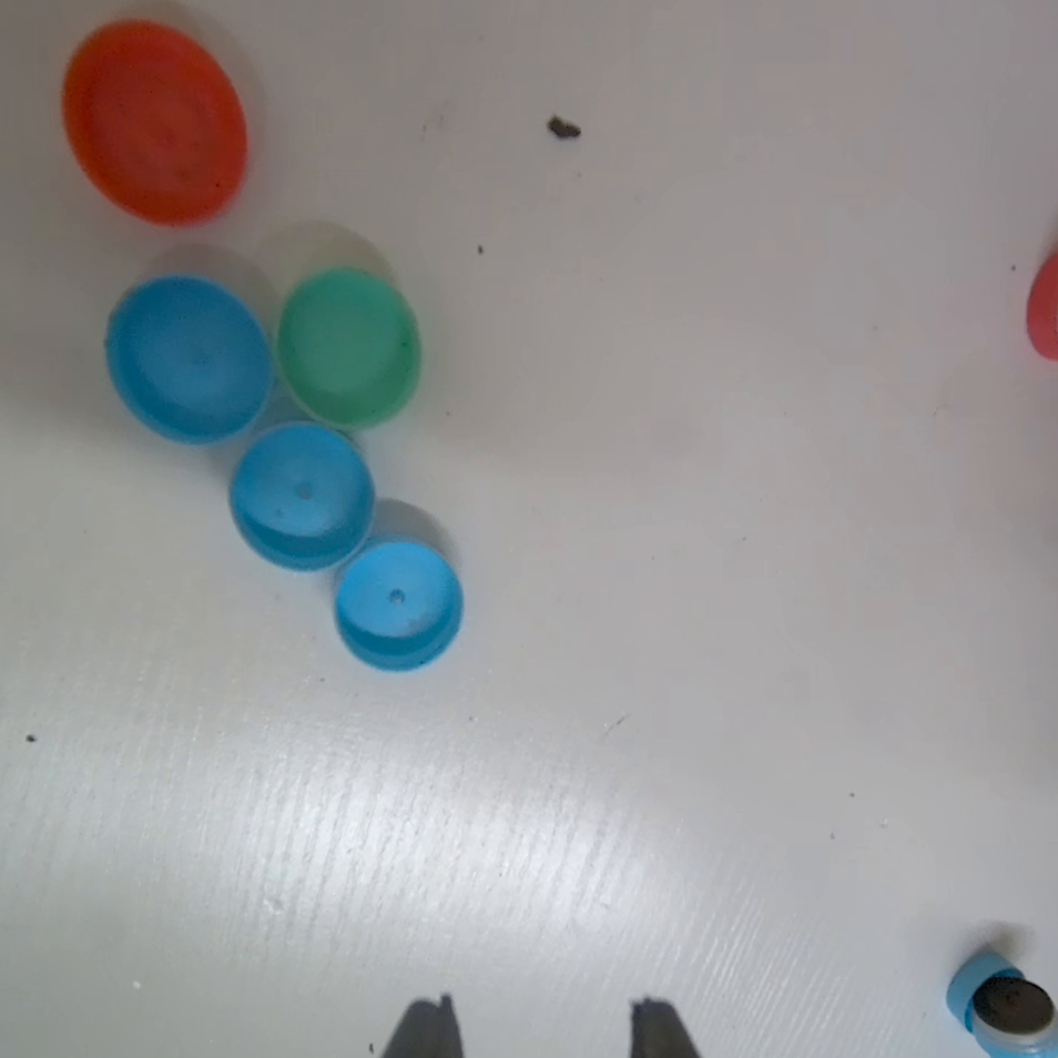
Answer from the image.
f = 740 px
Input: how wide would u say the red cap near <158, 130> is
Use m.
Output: 0.026 m
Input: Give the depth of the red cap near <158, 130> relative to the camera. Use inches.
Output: 4.8 in
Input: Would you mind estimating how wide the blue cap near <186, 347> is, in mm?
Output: 26 mm
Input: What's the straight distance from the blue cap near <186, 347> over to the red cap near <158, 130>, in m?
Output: 0.031 m
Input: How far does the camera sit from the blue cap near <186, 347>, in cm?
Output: 13.0 cm
